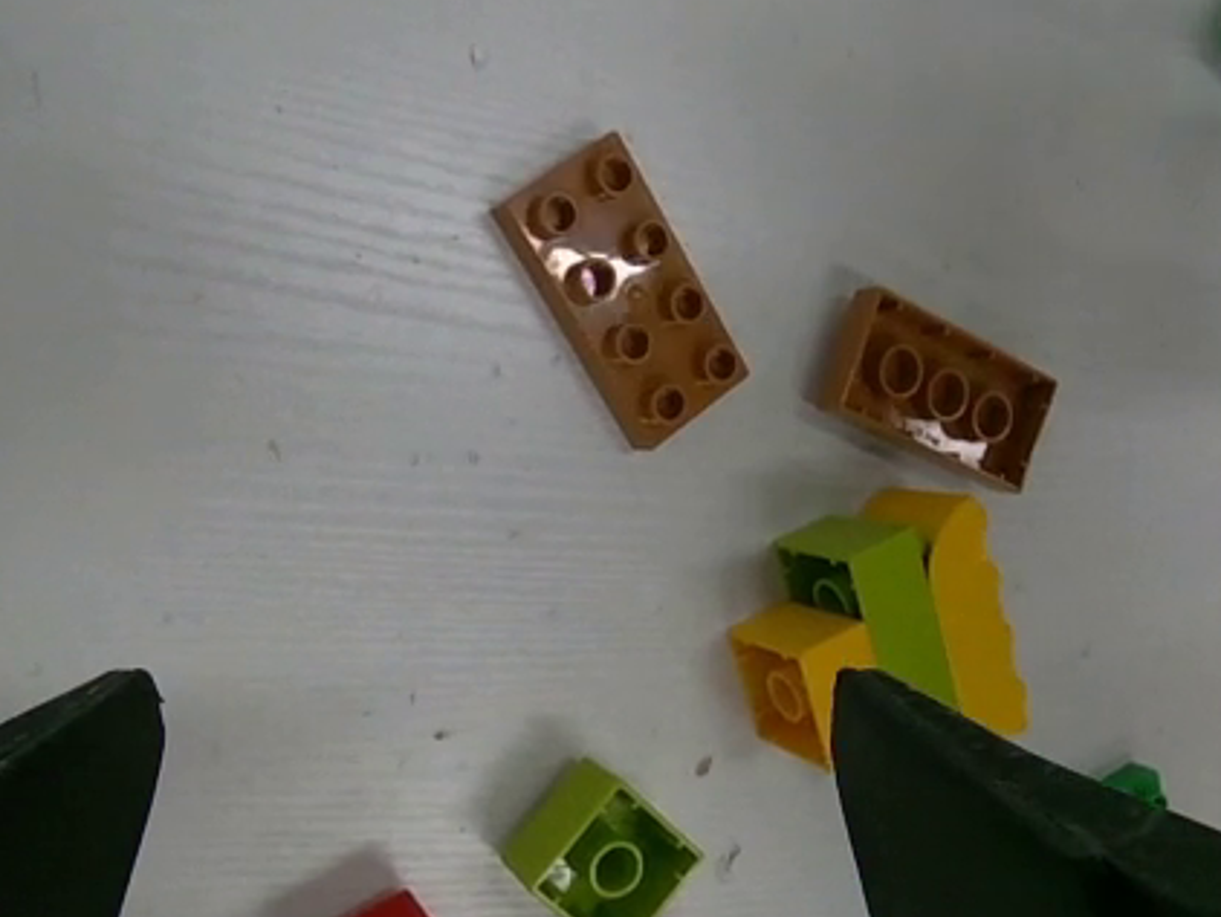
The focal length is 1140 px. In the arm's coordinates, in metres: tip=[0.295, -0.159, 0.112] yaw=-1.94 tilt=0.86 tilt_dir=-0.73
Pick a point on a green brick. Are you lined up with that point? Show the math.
Green brick: pixel (603, 860)
Where the gripper would land if lowered vertically: (328, 605)
Gap right in the image ≈ 0.059 m
Gap up in the image ≈ -0.062 m
Image right, in the arm's axes = (cos(yaw), sin(yaw)) = (cos(-1.94), sin(-1.94)) = (-0.361, -0.933)
Image up, in the arm's axes = (-sin(yaw), cos(yaw)) = (0.933, -0.361)
Move = gap right × image right + gap up × image up = 0.059 × (-0.361, -0.933) + (-0.062) × (0.933, -0.361) = (-0.079, -0.033) m
Goal = tip + move = (0.295, -0.159) + (-0.079, -0.033) = (0.216, -0.192) m
Length of the move = √((-0.079)² + (-0.033)²) = 0.086 m
Lined up (within 0.02 m)? 0.086 ≥ 0.02, so no
